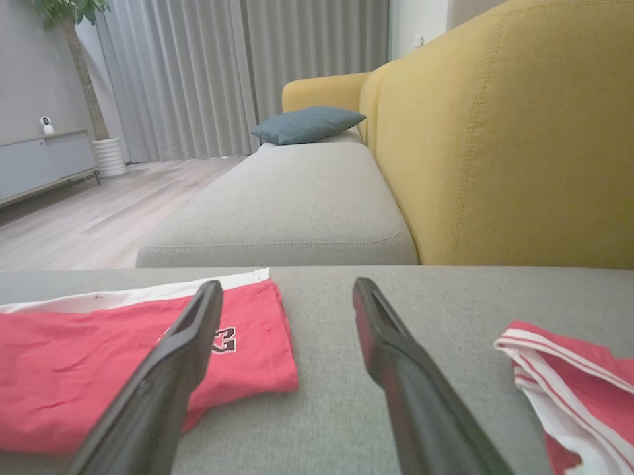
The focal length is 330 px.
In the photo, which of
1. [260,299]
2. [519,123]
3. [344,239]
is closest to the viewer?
[260,299]

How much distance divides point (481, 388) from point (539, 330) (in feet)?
0.18

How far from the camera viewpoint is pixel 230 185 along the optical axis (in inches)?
34.55

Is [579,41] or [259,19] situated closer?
[579,41]

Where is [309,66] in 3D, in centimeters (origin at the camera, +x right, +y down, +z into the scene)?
(-8.6, -172.9, 343.6)

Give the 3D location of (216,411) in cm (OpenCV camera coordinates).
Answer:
(-6.8, 11.8, 20.6)

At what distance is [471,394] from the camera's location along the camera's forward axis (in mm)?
218

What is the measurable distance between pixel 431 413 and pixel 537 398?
182mm

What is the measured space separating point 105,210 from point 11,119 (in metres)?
1.25

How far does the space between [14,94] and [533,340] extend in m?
3.53

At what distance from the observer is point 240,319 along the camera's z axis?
0.876 feet

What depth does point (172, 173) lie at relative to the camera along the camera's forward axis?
308.0 centimetres

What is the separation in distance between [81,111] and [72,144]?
2.437 ft

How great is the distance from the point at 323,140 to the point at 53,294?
4.906 ft

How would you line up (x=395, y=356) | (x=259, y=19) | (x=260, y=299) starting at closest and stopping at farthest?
(x=395, y=356) → (x=260, y=299) → (x=259, y=19)

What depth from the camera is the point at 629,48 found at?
1.305 ft

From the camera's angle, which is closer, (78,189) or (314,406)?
(314,406)

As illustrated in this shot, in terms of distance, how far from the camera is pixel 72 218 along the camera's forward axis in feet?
6.46

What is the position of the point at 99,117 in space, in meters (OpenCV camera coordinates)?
(-2.117, -1.177, 3.033)

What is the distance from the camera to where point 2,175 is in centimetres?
192.9

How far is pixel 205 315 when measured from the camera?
0.09 meters

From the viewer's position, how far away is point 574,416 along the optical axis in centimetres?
16.7

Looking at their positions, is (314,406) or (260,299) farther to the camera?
(260,299)
